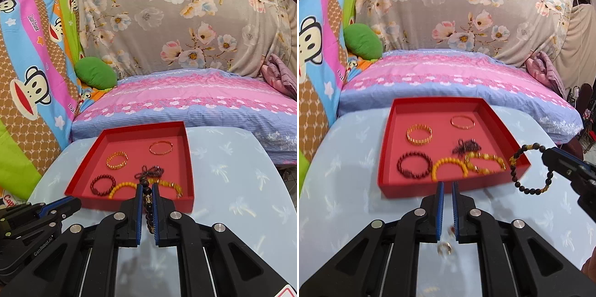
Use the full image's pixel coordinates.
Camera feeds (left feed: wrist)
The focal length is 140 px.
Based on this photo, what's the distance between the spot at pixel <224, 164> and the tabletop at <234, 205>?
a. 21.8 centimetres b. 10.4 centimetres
b

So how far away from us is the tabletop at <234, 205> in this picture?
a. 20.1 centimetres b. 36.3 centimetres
a

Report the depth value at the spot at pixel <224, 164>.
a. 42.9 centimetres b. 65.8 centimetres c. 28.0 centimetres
c

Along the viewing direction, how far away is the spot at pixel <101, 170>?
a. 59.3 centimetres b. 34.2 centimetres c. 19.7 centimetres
b

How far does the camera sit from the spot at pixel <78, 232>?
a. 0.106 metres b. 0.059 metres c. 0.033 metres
b

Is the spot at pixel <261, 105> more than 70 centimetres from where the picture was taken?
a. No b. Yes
a

